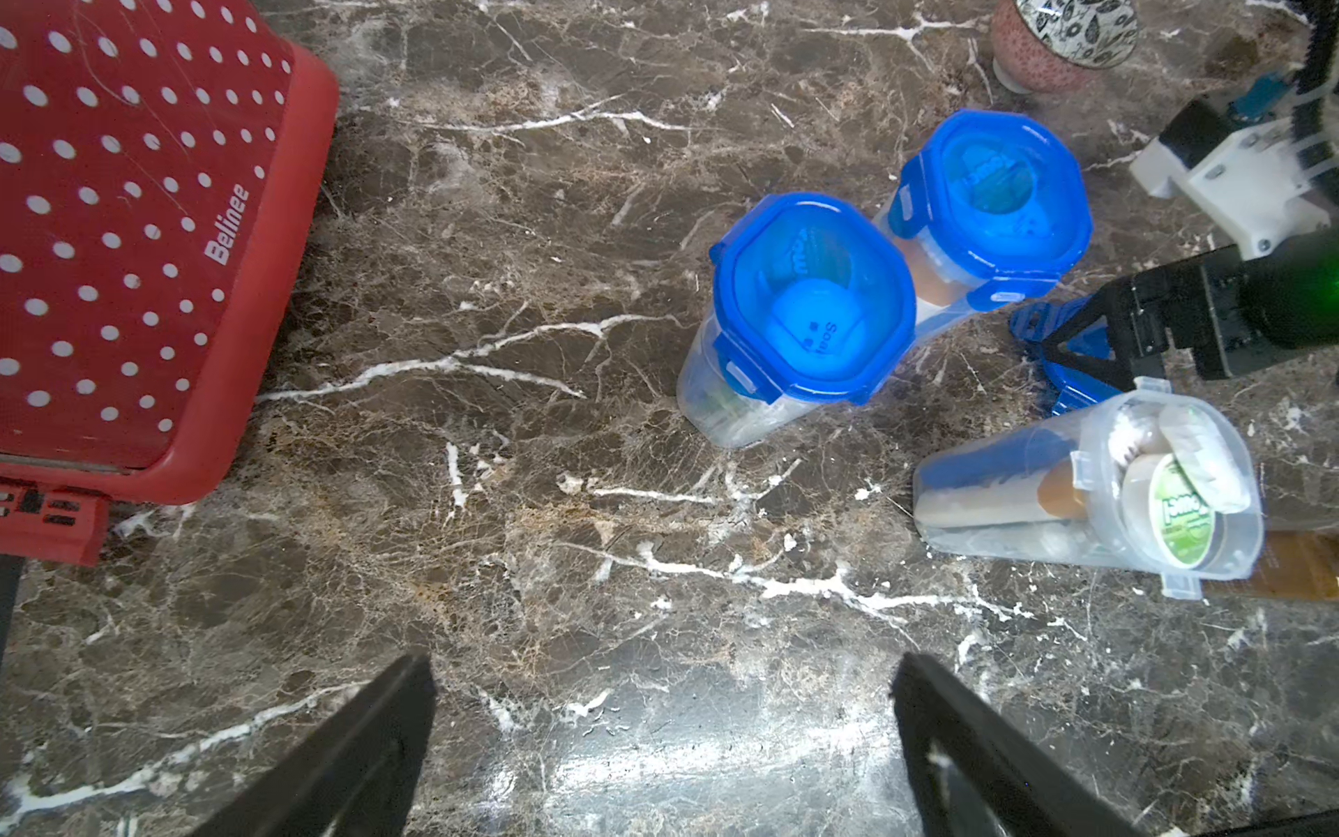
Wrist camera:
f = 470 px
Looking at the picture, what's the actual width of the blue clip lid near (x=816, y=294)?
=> Approx. 3.3 inches.
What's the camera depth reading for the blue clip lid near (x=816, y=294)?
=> Approx. 7.4 inches.
